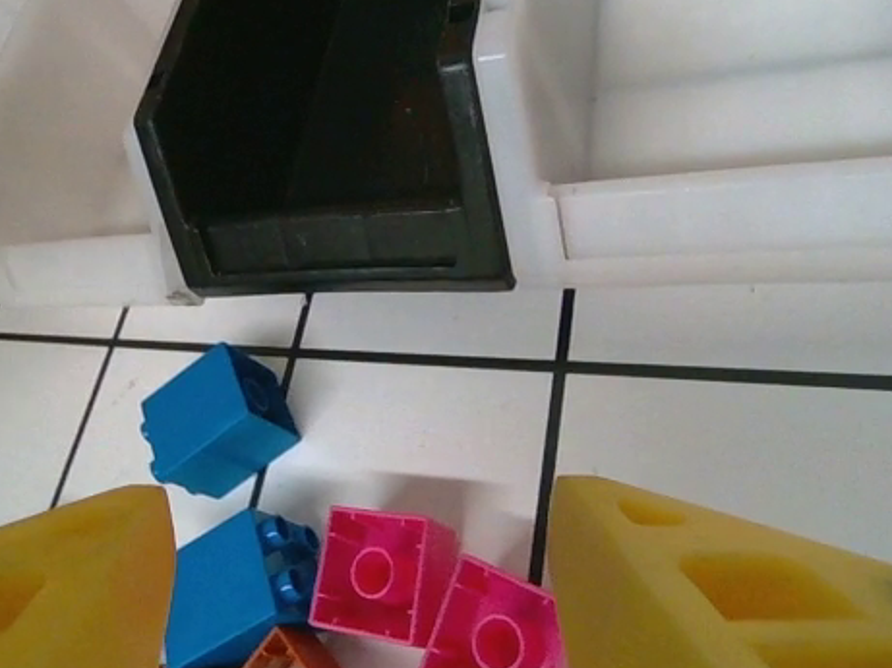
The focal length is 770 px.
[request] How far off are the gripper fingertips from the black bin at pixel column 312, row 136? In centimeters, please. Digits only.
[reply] 23.9
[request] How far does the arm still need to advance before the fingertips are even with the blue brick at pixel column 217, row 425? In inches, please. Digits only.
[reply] 4.9
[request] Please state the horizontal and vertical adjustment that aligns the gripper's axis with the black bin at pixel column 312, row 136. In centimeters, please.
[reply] left: 1.4, down: 3.1
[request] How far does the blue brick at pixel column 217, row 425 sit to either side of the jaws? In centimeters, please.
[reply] left: 4.2
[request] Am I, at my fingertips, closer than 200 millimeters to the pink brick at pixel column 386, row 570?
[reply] Yes
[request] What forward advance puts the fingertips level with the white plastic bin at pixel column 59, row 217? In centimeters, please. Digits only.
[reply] 24.9
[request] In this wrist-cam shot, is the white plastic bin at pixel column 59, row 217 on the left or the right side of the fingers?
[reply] left
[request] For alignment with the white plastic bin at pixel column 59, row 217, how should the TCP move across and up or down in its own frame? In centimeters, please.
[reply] left: 13.2, down: 7.4
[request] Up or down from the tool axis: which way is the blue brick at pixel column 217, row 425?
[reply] down
